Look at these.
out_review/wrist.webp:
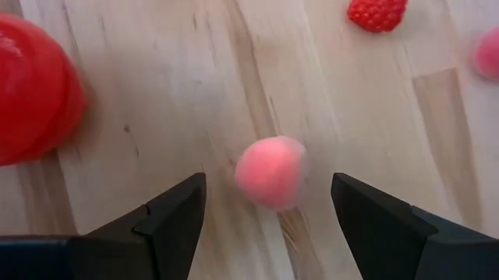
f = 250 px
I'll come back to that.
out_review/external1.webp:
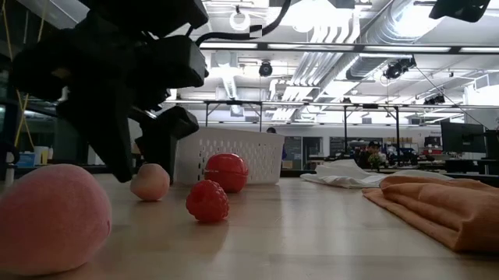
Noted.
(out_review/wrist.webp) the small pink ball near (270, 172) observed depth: 102 mm
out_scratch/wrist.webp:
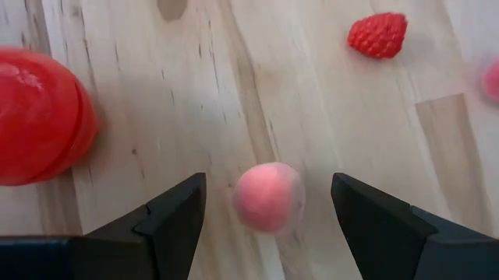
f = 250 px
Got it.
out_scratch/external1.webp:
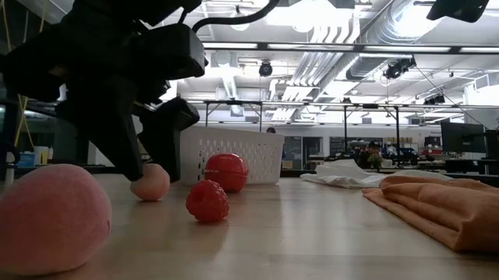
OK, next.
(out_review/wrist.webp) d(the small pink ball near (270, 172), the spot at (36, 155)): 87 mm
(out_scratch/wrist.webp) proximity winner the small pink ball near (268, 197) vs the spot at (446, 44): the small pink ball near (268, 197)
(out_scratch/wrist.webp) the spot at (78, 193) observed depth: 119 mm
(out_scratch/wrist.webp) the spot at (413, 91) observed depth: 139 mm
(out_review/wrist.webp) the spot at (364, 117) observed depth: 133 mm
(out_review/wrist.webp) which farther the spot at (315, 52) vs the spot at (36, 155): the spot at (315, 52)
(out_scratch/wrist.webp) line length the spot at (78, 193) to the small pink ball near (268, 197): 91 mm
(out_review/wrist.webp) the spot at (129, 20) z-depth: 118 mm
